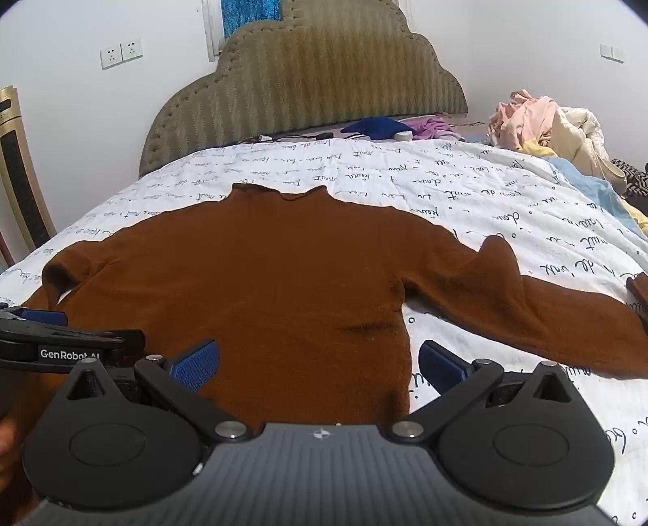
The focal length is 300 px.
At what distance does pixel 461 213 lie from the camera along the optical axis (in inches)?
14.09

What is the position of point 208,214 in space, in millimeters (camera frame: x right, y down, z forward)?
(-167, -84, 427)

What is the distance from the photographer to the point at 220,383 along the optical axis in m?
0.18

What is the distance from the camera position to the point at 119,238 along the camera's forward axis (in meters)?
0.39

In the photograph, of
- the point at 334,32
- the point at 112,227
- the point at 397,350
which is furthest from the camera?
the point at 334,32

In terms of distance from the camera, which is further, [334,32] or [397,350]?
[334,32]

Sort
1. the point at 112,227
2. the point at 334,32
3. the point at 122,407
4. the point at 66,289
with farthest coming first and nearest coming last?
the point at 334,32, the point at 112,227, the point at 66,289, the point at 122,407

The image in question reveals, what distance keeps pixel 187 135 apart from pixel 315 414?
3.849 ft

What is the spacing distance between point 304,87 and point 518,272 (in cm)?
128.2

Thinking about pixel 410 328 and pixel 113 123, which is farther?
pixel 113 123

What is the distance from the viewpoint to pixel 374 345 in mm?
204

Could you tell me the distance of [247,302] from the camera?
256mm

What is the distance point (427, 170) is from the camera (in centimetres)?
52.7

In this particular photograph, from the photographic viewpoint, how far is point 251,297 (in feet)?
0.86

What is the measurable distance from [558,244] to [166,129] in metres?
1.22

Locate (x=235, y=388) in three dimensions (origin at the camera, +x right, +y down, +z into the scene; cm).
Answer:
(-5.5, 7.7, 18.2)

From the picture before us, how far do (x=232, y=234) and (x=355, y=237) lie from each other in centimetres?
15.1

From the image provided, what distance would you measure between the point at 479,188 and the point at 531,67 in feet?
6.07

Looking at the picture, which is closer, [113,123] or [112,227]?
[112,227]

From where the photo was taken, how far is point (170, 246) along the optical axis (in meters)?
0.35

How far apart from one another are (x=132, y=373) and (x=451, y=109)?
7.443 feet

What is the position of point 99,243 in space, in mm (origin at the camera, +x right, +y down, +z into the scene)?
(-348, -42, 381)

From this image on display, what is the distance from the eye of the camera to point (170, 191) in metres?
0.53
